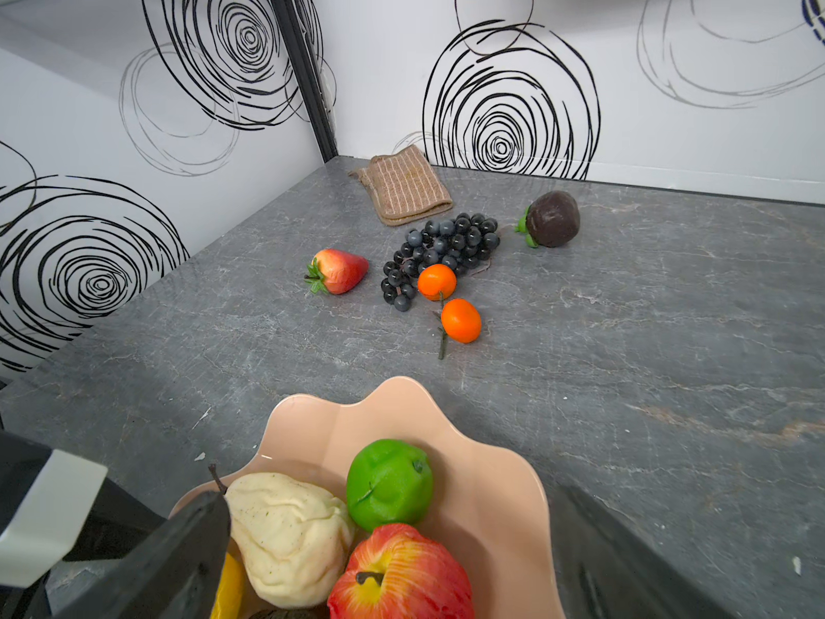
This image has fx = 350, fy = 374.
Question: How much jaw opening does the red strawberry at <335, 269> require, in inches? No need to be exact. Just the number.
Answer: 3

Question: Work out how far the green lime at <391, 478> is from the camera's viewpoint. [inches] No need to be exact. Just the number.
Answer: 8

